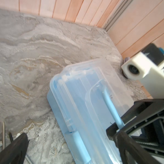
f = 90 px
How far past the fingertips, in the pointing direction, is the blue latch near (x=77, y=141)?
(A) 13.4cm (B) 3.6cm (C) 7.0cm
B
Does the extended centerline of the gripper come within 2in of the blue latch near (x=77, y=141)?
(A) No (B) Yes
A
